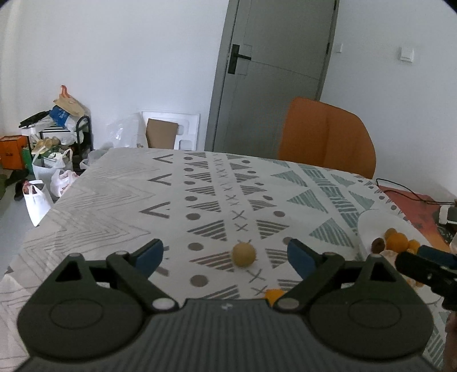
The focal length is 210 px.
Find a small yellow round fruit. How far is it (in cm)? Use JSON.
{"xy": [244, 254], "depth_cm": 23.0}
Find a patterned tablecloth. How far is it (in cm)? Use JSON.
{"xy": [200, 200], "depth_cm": 32.3}
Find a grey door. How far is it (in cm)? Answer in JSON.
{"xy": [271, 77], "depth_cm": 147.9}
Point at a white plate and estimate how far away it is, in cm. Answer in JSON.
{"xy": [371, 222], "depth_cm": 30.5}
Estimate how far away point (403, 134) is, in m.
0.793
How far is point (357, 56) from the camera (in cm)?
105.8
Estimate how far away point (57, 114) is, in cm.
118.1
